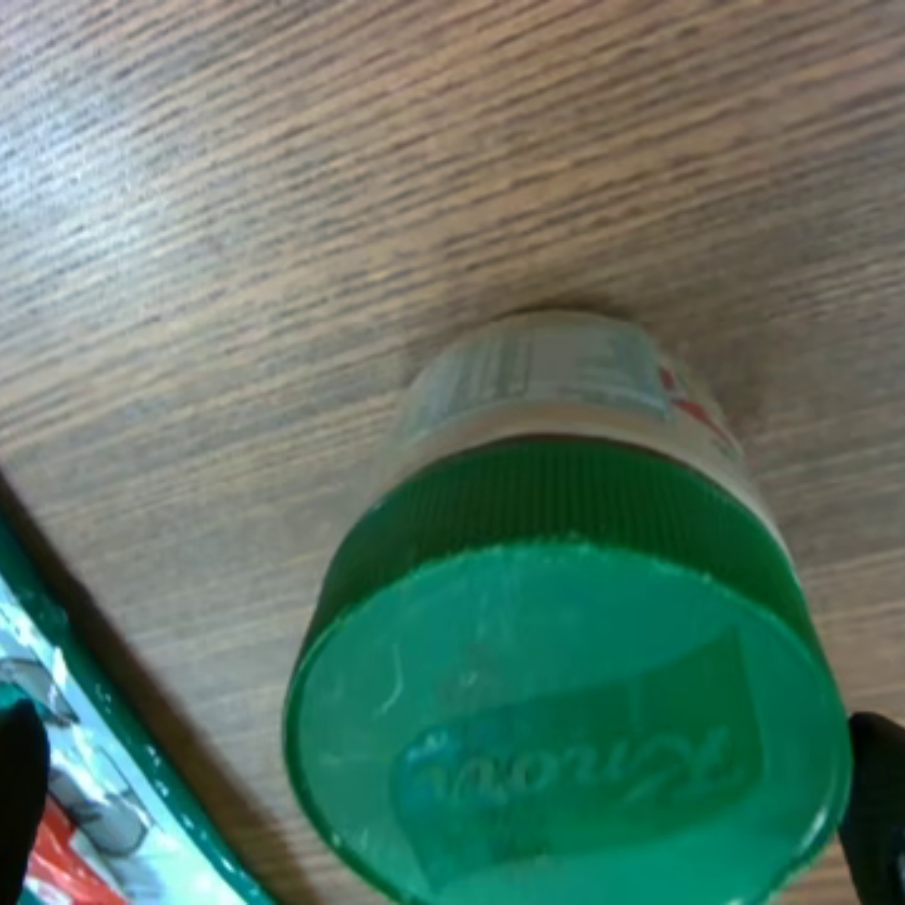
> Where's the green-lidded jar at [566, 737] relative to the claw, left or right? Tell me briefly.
right
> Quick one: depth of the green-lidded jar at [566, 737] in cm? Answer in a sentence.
I'd estimate 8.5 centimeters.
